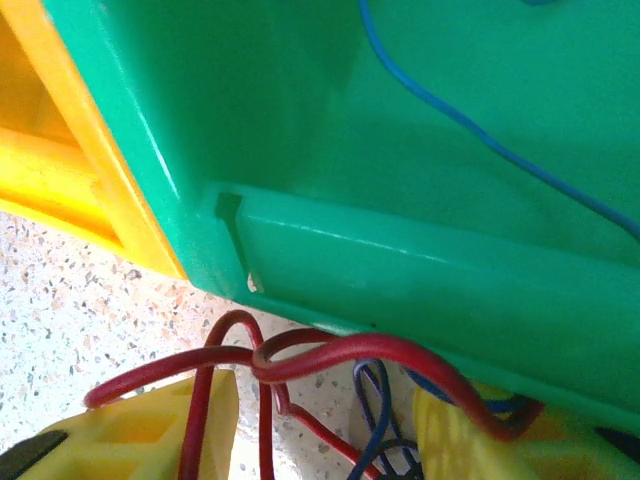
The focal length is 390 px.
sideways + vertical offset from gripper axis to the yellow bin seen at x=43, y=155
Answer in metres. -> It's 0.06 metres left and 0.05 metres up.
